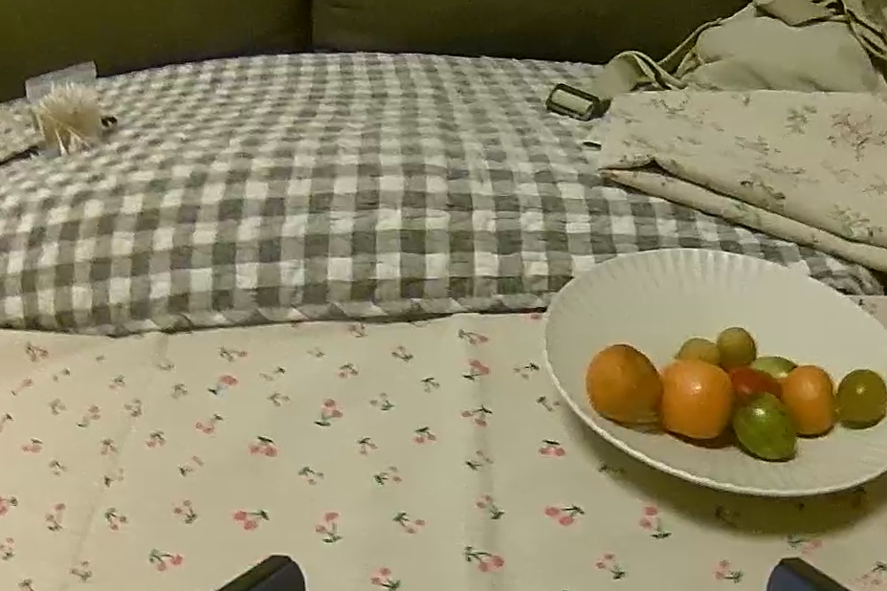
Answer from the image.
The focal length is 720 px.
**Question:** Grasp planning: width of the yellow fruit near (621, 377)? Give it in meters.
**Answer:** 0.037 metres.

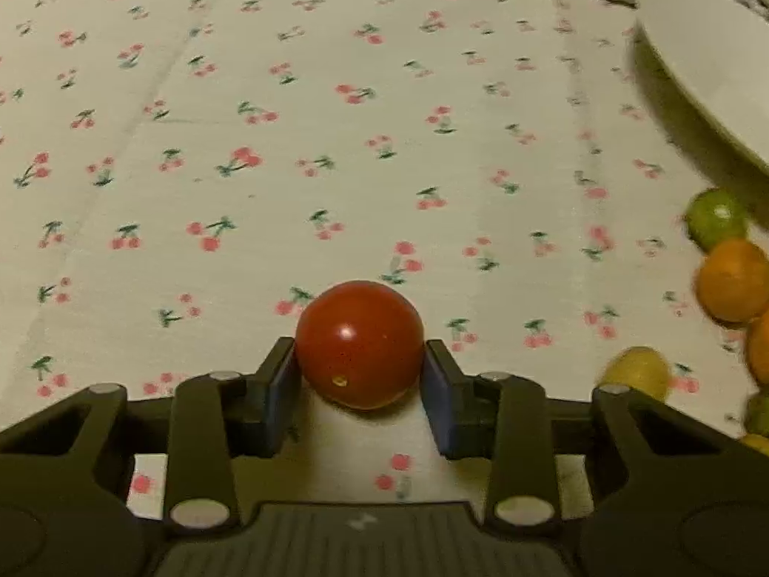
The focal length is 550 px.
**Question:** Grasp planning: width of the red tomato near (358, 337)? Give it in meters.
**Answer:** 0.034 metres.

